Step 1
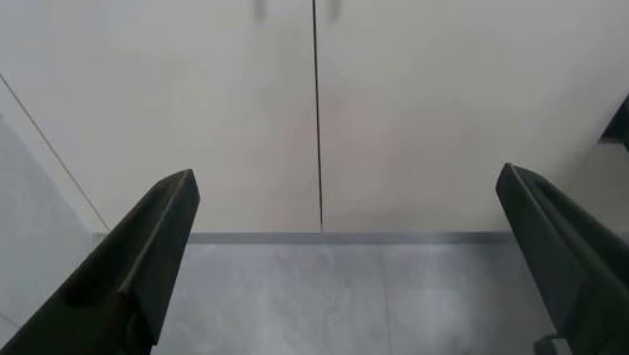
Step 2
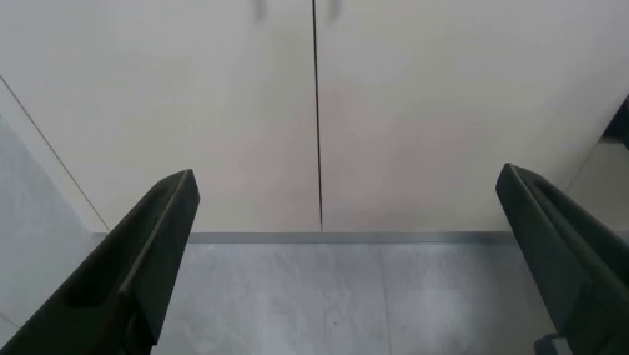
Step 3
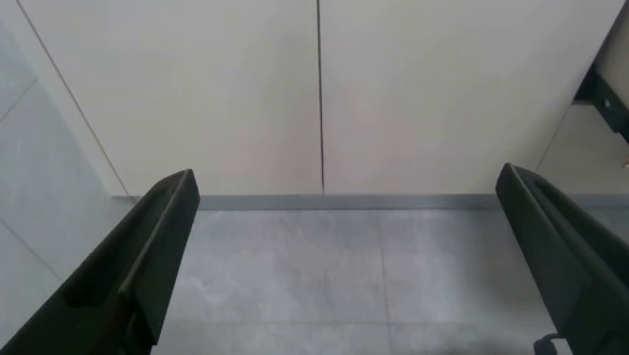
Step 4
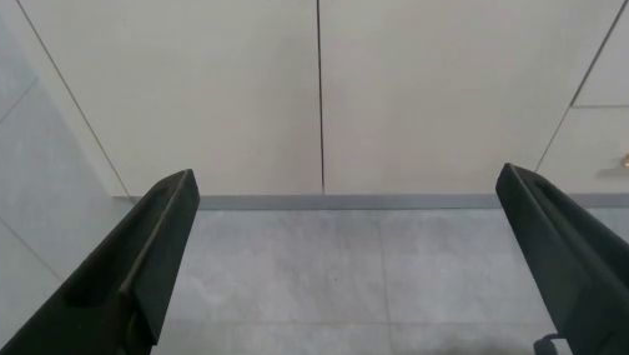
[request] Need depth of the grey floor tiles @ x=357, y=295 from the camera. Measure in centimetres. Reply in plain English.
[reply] Around 84.4 cm.
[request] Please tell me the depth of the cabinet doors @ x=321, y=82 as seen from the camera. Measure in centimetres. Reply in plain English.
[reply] Around 66.3 cm.
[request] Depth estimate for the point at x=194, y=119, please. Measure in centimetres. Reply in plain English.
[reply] Depth: 72.4 cm.
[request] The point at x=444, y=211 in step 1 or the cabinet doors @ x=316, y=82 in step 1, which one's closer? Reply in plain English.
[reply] The cabinet doors @ x=316, y=82 in step 1 sits closer.
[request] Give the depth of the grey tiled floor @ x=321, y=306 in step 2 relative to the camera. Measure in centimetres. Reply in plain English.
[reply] Looks like 82.3 cm.
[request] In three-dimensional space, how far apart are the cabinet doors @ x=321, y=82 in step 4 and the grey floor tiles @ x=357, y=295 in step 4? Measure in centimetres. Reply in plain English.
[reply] They're about 44.8 cm apart.
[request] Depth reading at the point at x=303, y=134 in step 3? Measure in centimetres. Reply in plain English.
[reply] 74.8 cm.
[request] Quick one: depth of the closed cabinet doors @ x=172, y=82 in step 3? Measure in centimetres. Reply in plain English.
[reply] Maybe 66.8 cm.
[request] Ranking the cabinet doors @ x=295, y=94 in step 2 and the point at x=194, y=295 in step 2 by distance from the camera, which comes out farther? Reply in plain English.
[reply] The point at x=194, y=295 in step 2.
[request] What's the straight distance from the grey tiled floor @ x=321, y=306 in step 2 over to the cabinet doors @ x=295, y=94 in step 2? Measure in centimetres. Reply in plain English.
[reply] I get 46.5 cm.
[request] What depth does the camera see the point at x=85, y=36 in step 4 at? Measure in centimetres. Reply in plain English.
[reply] Roughly 61.2 cm.
